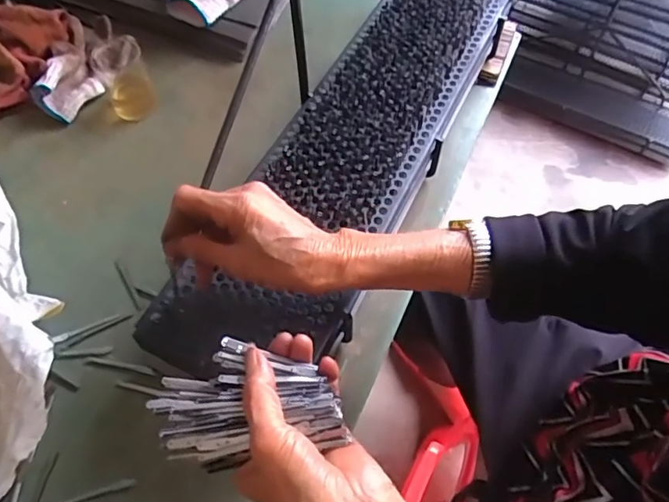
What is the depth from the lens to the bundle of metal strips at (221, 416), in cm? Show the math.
Opposite edges: (146, 406), (341, 406)
Physical span across the line of sight ~ 12.5 cm
Span in the image = 341 - 146 = 195 px
Focal length ~ 530 px
Depth = focal length * physical span / span in the image = 530 * 12.5 / 195 = 34.0 cm
